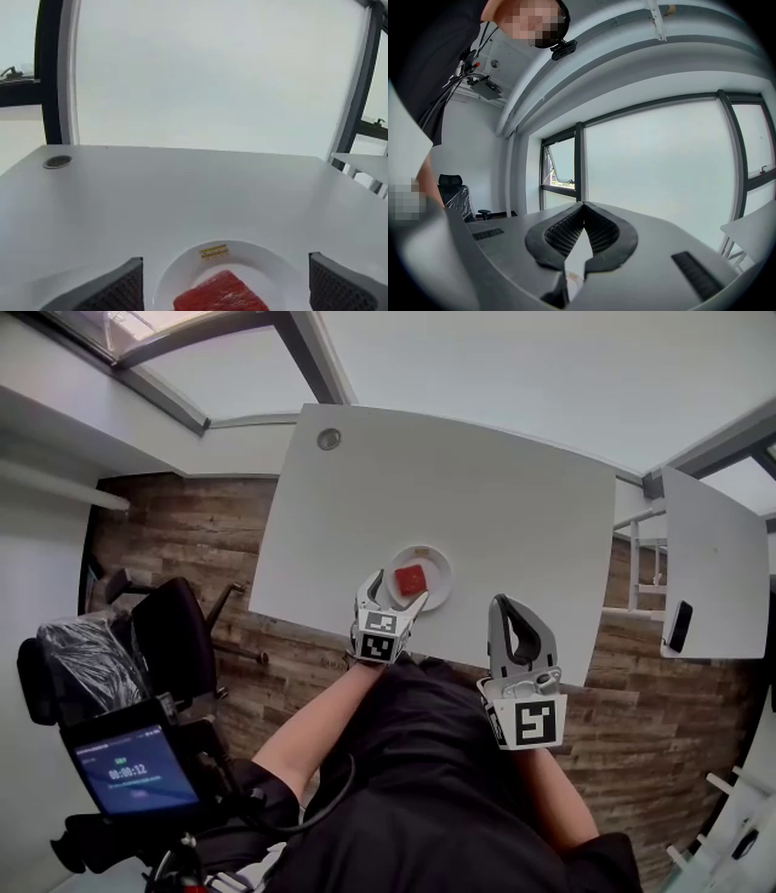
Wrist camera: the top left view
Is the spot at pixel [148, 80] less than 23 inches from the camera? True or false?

false

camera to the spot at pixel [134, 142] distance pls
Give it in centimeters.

88.5 centimeters from the camera.

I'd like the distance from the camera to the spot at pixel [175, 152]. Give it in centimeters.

Roughly 50.5 centimeters from the viewpoint.

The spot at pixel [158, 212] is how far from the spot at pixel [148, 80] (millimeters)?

Roughly 672 millimeters in a straight line.

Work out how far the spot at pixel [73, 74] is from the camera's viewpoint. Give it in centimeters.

The depth is 70.8 centimeters.

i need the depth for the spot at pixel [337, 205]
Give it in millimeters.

It's roughly 321 millimeters from the lens.

